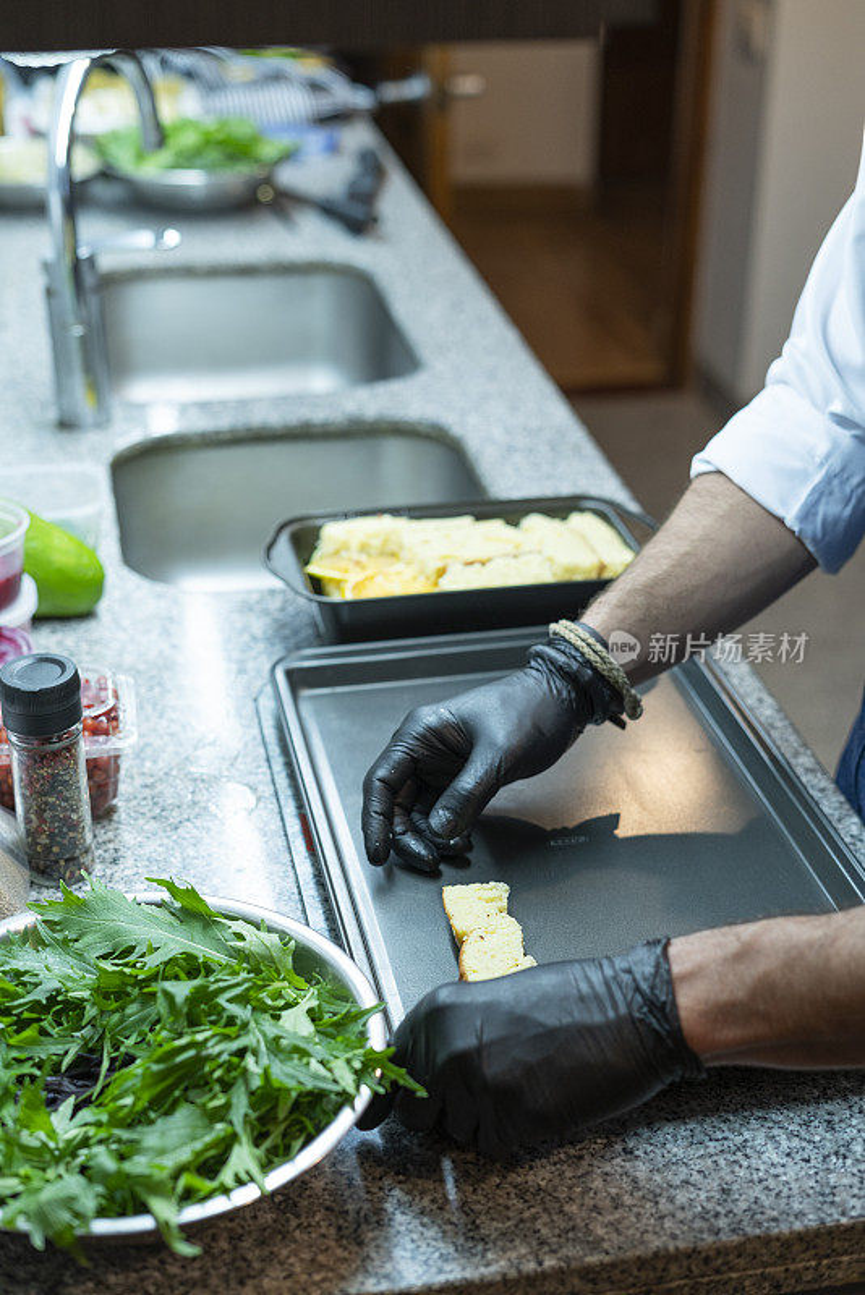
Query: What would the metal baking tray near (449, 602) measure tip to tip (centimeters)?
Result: 28.3
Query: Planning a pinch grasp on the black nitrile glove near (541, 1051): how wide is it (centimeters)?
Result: 10.0
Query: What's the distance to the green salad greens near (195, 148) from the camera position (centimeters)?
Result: 263.0
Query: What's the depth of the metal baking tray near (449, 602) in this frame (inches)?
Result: 63.3
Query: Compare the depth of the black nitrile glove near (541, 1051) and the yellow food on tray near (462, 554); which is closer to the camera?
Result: black nitrile glove
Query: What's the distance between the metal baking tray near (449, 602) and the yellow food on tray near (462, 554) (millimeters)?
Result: 66
